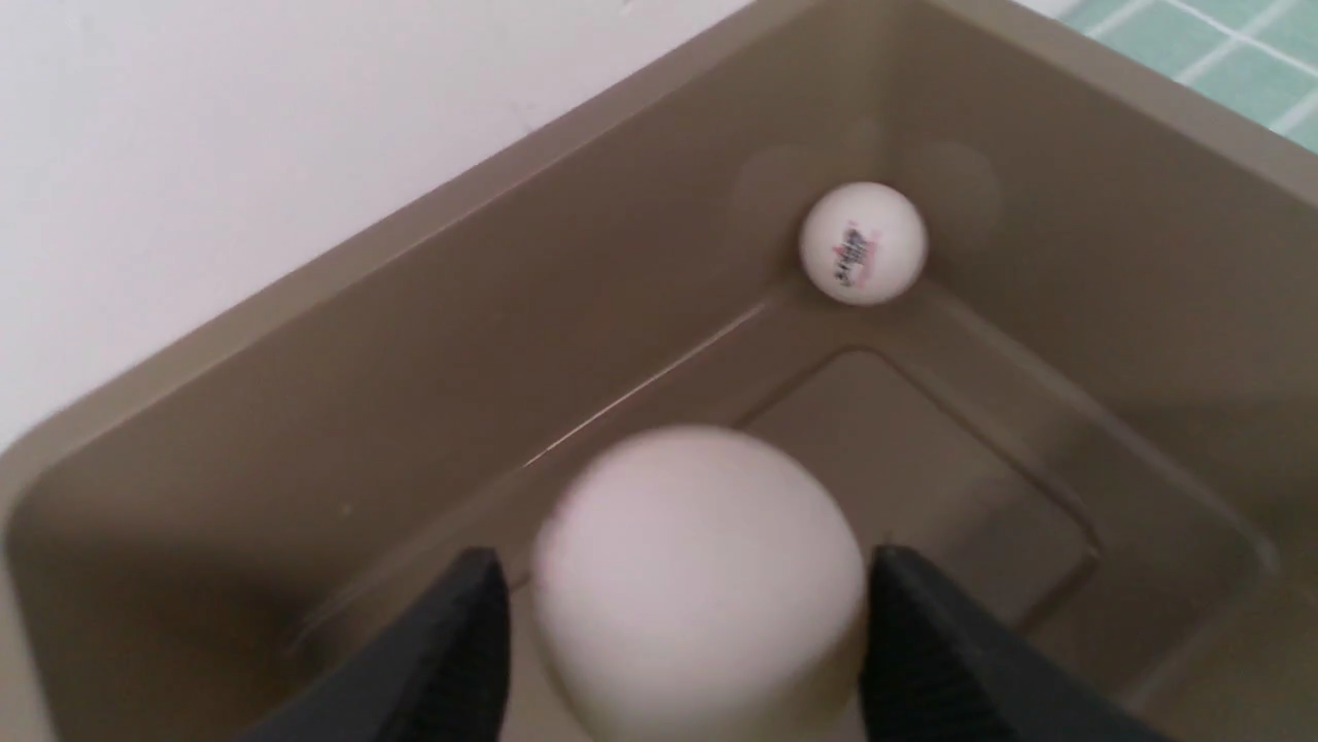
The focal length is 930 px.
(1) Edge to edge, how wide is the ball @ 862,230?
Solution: ~4.2 cm
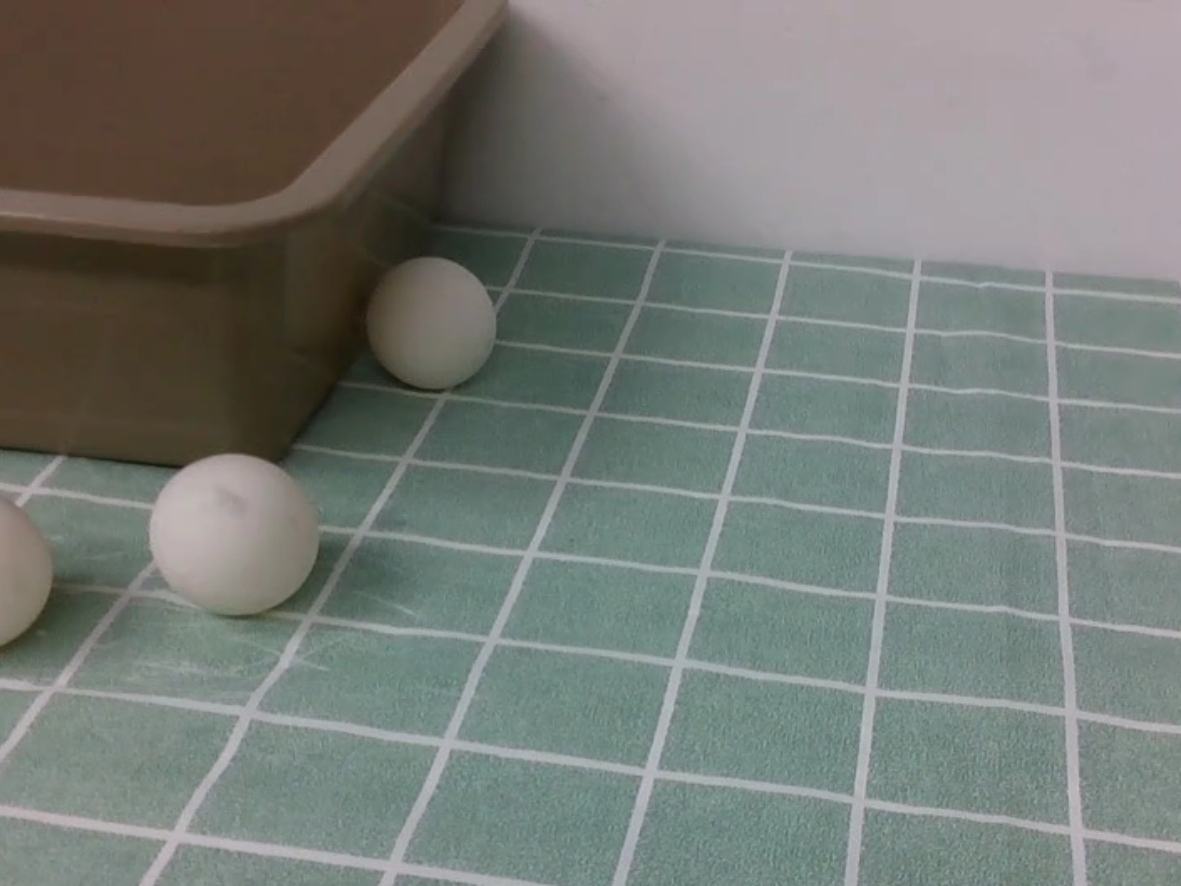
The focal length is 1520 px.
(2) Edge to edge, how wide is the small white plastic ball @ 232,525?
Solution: ~3.9 cm
